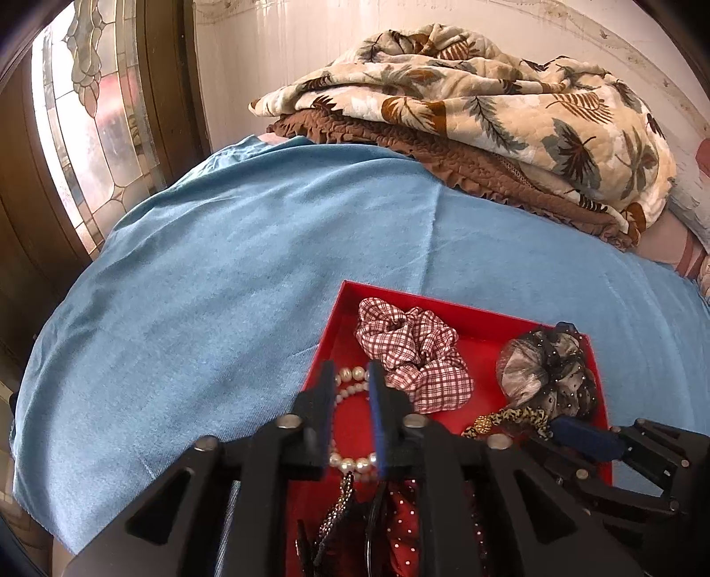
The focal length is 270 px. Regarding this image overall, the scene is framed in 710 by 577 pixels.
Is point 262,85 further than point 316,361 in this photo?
Yes

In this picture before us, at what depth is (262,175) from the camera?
0.410m

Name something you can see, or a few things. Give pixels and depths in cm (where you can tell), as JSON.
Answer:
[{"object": "stained-glass door", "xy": [84, 132]}, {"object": "blue sheet", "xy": [231, 284], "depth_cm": 25.1}]

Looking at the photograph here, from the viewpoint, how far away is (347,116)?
0.454 meters

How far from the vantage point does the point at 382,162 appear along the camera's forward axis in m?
0.420

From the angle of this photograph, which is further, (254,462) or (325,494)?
(325,494)

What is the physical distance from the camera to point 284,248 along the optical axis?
285 millimetres

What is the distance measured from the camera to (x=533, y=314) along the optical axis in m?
0.242

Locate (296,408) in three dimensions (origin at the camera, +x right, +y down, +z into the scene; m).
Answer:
(-0.019, 0.038, 0.087)

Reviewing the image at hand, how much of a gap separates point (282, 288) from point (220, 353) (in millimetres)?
84

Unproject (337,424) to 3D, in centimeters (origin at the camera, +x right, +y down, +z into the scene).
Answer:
(-1.0, 8.3, 16.5)

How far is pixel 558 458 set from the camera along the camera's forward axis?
0.093 meters

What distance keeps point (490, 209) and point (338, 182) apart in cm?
24.8

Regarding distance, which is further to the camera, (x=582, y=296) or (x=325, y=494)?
(x=582, y=296)

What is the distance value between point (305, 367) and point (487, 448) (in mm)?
154

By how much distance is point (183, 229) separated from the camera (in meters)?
0.314

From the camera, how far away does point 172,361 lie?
0.619 feet

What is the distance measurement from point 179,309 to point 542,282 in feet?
1.337
